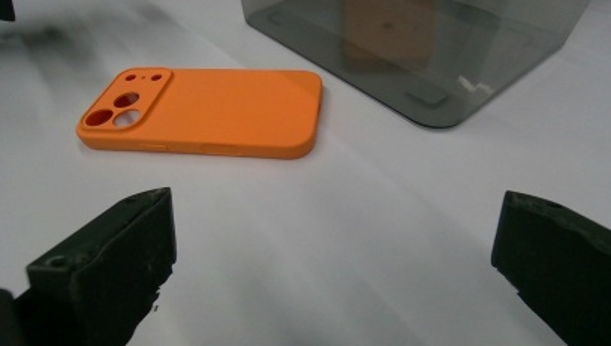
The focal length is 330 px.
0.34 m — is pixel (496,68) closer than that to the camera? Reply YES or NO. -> YES.
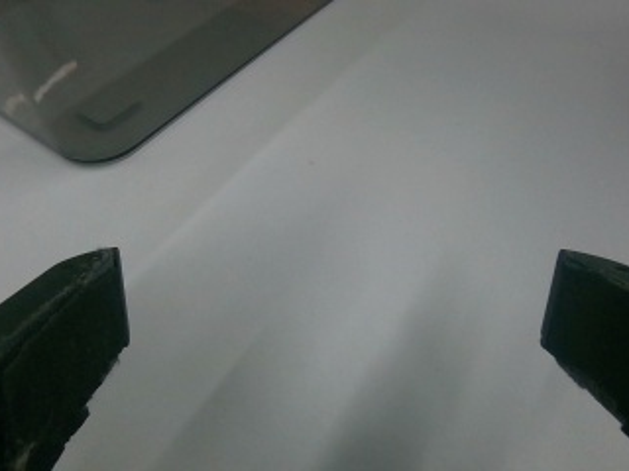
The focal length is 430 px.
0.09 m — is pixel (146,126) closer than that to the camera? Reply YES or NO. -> NO.
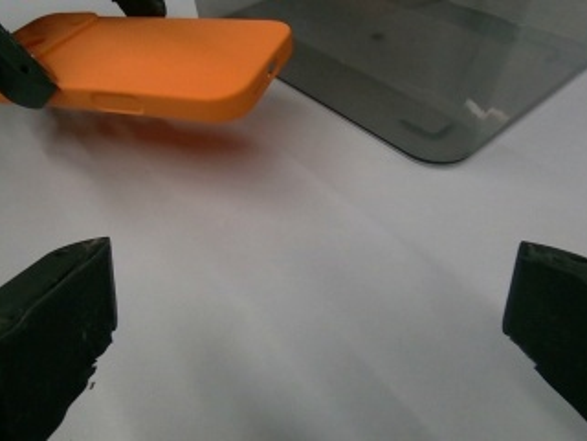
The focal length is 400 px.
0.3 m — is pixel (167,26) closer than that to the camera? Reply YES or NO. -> YES.
